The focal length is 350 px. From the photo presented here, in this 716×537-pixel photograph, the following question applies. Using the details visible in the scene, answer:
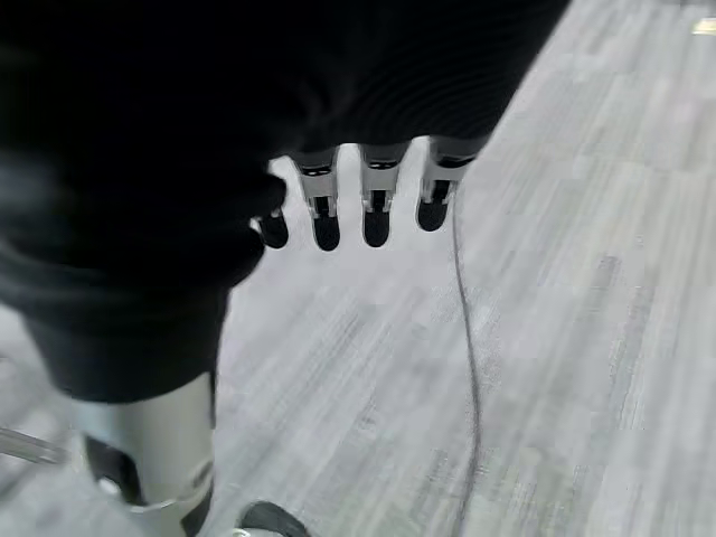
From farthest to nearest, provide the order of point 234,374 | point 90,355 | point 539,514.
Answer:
point 234,374, point 539,514, point 90,355

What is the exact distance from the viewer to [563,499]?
1.530 feet

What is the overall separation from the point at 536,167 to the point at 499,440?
576mm

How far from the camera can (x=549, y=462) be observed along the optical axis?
0.489 metres

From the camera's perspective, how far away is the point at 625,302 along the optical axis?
58.1 cm

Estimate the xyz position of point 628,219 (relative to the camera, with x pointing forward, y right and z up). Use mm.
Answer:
(659, 533, 122)

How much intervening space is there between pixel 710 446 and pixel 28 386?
1149 millimetres

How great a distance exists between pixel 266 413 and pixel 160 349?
57.0 centimetres

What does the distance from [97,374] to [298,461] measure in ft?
1.784

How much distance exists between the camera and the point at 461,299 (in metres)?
0.635

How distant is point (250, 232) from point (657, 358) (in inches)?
27.03

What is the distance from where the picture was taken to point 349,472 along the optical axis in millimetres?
525

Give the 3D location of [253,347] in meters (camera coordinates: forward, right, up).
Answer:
(0.664, -0.165, -0.116)

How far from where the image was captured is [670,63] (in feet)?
2.809

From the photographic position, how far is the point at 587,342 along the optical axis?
559 mm

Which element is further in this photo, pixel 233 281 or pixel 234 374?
pixel 234 374

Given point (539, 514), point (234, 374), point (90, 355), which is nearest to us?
point (90, 355)

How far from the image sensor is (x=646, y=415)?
0.496m

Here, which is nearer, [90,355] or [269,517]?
[90,355]

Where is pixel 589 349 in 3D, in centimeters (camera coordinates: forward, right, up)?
(55.4, 38.7, -10.0)

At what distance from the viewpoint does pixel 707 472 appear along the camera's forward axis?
45.0 centimetres

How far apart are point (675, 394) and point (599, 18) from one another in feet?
3.571

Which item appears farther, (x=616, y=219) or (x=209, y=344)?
(x=616, y=219)
